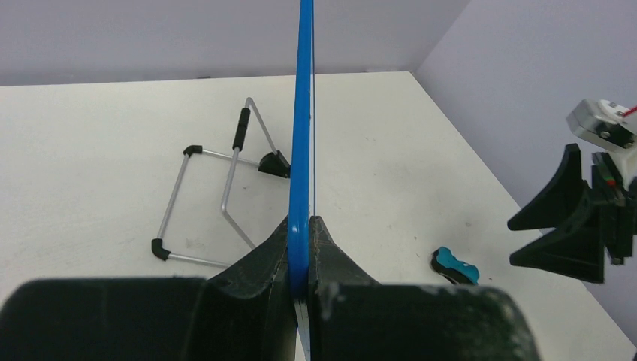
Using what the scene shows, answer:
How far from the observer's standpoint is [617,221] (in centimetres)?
29.0

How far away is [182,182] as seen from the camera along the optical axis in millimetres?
399

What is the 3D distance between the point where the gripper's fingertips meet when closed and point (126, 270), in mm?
263

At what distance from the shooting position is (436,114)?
0.74 meters

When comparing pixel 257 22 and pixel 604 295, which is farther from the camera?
pixel 604 295

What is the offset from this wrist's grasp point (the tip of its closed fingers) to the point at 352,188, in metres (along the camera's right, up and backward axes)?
(0.061, 0.011, -0.357)

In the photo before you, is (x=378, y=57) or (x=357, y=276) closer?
(x=357, y=276)

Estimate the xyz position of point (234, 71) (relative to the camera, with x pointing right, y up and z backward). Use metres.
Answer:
(-0.138, 0.190, -0.543)

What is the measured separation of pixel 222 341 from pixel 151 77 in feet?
1.71

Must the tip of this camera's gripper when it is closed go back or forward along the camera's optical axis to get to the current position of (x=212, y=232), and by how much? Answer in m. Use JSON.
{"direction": "forward", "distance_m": 0.230}

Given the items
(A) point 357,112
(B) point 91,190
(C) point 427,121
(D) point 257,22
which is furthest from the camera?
(C) point 427,121

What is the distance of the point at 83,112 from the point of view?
397 millimetres

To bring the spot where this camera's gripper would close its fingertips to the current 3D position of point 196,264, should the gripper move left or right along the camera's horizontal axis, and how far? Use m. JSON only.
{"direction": "left", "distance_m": 0.126}

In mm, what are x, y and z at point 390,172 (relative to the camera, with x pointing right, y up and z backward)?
(129, 21, -564)

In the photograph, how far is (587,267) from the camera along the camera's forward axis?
12.49 inches

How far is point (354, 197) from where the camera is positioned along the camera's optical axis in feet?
1.63

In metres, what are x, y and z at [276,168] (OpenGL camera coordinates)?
(-0.055, 0.023, -0.451)

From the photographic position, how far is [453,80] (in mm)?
761

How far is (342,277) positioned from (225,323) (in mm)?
38

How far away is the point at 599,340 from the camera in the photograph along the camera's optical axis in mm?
537

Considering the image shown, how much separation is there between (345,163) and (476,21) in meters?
0.46

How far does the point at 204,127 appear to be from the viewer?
458mm

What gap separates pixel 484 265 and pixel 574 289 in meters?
0.21

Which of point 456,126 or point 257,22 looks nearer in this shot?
point 257,22

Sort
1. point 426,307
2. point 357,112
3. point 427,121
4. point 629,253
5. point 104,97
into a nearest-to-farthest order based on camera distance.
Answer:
point 426,307 < point 629,253 < point 104,97 < point 357,112 < point 427,121

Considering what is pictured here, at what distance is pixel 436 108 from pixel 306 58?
683 millimetres

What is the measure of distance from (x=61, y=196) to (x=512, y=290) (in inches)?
24.97
